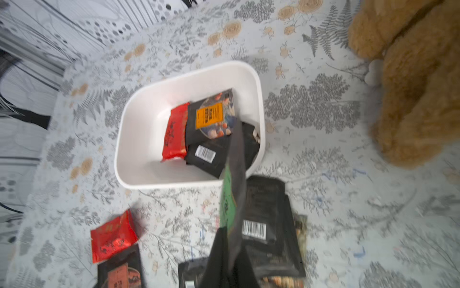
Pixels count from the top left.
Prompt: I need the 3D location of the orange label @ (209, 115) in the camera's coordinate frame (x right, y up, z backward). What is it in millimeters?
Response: (-29, 44, -268)

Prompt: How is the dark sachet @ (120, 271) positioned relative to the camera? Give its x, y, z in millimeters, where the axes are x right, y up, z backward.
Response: (-180, -200, -271)

